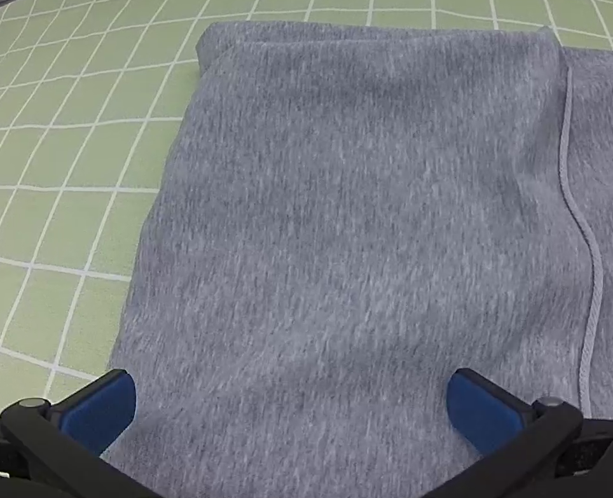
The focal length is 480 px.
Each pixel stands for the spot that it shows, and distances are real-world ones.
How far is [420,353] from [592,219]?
0.298ft

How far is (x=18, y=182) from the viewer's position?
9.54 inches

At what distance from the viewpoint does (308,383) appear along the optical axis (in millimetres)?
147

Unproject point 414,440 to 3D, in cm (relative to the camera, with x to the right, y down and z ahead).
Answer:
(3.4, 5.9, 13.6)

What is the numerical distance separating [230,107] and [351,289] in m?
0.090

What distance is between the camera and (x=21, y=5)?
347 millimetres

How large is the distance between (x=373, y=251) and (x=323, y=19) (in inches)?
6.51

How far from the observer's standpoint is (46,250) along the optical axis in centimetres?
21.6

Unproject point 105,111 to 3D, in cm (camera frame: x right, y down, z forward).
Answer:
(-11.9, -8.2, 25.6)

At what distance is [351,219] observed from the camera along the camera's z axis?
0.578 ft

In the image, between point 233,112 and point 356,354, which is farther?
point 233,112

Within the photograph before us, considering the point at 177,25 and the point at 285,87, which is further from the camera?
the point at 177,25

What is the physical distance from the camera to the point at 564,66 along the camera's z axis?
0.190 m

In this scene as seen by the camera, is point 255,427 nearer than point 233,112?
Yes

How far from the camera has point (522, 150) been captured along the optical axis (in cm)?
16.6

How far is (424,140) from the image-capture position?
0.187m

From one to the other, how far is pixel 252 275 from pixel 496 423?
102 millimetres
